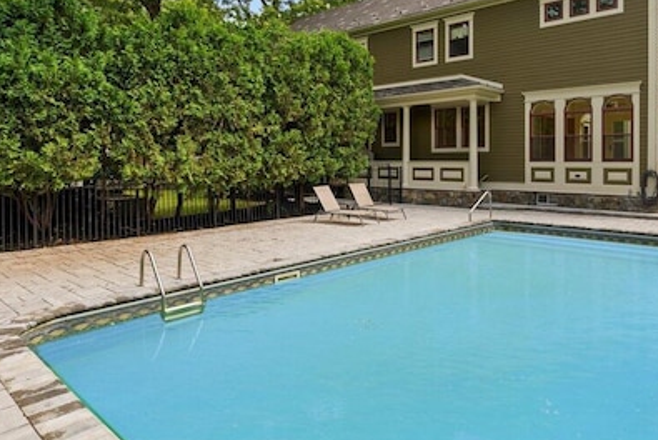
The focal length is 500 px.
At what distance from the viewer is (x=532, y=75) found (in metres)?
13.5

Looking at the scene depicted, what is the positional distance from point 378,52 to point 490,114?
5.21 meters

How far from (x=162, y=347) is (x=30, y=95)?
536 centimetres

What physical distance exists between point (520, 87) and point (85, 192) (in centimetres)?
1145

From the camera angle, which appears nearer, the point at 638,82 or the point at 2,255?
the point at 2,255

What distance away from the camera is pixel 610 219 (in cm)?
1119

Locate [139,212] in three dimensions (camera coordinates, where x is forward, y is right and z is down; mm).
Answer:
(10731, -3882, -202)

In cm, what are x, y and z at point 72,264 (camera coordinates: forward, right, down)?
(785, -376, 61)

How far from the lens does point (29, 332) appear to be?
4.95 m

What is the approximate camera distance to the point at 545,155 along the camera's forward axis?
13.6 m

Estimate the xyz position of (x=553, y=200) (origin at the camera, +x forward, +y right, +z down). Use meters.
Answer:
(13.48, 6.36, -0.54)

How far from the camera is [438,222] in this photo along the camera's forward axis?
11.4 m

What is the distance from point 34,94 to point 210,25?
379 cm

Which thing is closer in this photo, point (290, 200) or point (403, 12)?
point (290, 200)

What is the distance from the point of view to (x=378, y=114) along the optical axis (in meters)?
14.6

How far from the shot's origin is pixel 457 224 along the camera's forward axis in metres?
11.1

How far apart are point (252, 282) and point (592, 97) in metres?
10.5

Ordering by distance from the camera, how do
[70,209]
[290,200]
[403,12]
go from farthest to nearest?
1. [403,12]
2. [290,200]
3. [70,209]

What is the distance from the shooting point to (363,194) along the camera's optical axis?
514 inches

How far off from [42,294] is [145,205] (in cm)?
502

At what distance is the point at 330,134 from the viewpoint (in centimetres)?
1329

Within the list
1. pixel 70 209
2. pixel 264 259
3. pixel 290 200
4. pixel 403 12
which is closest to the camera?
pixel 264 259
